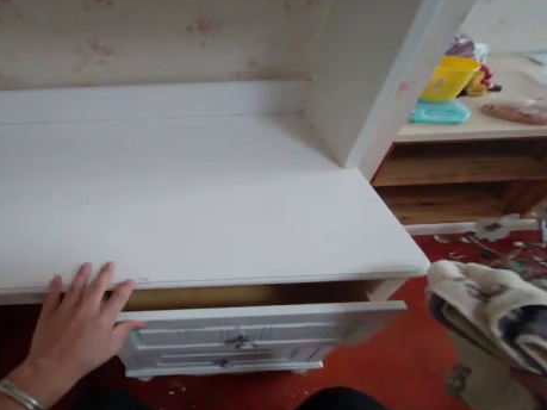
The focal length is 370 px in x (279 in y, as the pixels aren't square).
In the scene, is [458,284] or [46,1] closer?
[458,284]

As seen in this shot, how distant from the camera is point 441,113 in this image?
123.2 centimetres

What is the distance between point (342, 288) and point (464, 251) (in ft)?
4.11

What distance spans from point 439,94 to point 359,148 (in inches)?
27.96

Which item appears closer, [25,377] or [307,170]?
[25,377]

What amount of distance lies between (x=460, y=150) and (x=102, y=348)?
134.9cm

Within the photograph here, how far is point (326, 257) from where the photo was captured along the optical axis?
582 mm

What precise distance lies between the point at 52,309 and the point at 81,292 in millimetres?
39

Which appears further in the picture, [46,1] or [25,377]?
[46,1]

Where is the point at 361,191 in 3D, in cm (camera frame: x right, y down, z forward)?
(14.2, -3.0, 69.2)

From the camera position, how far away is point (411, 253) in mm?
586

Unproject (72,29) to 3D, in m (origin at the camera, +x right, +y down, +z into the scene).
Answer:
(-0.386, -0.449, 0.653)

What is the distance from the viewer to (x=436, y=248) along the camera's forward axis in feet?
5.67

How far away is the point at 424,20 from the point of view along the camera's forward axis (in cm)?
52.1

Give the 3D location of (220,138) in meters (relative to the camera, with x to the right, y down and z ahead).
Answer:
(-0.119, -0.189, 0.798)

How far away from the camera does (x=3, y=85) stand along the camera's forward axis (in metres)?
0.71

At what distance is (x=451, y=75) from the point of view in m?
1.19

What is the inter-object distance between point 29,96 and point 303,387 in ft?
4.29

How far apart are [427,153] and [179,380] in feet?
4.00

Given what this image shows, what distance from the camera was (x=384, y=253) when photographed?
0.59m

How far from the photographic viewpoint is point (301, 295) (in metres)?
0.62
